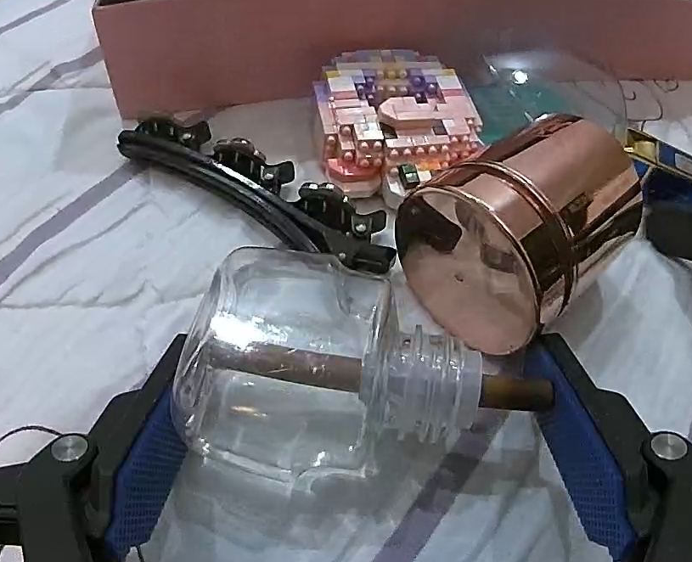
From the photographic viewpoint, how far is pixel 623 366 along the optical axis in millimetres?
128

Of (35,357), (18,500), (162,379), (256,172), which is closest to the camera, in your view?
(18,500)

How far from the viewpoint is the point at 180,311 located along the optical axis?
0.129 m

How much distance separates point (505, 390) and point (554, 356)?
1.4 cm

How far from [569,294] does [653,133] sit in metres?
0.124

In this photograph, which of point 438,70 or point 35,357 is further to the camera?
point 438,70

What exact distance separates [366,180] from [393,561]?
0.101m

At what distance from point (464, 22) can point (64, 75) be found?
0.154 meters

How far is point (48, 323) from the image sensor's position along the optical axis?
0.402 feet

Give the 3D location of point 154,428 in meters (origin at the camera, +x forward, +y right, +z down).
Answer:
(0.087, -0.034, 0.027)

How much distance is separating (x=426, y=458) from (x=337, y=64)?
11.7 cm

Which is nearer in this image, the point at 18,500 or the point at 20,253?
the point at 18,500

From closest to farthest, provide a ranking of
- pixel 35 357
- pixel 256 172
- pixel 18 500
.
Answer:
pixel 18 500
pixel 35 357
pixel 256 172

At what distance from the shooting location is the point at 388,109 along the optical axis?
0.474 feet

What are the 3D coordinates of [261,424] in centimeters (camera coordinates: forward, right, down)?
(9.2, -1.5, 2.6)

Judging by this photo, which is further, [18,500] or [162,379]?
[162,379]

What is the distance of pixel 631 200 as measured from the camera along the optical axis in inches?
4.41

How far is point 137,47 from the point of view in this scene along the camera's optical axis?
144 mm

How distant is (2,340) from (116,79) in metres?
0.091

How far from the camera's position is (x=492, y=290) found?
11.0cm

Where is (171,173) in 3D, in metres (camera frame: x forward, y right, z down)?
(0.152, -0.054, -0.032)

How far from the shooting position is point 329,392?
0.302 feet

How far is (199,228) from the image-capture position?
14.3cm
